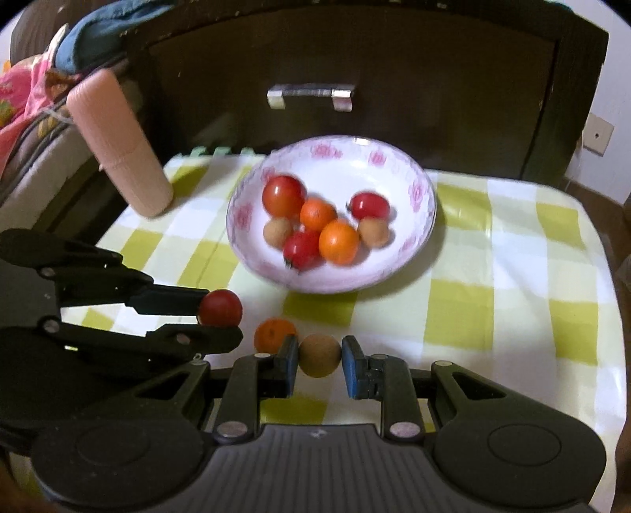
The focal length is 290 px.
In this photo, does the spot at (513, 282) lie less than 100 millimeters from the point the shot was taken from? Nope
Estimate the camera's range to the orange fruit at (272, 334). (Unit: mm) Approximately 202 millimeters
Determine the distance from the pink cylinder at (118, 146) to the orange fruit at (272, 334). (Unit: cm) Approximately 24.7 centimeters
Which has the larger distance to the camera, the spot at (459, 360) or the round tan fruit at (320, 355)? The spot at (459, 360)
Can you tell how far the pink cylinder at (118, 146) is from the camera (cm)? Approximately 23.0 centimeters
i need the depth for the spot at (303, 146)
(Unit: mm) Approximately 298 millimeters
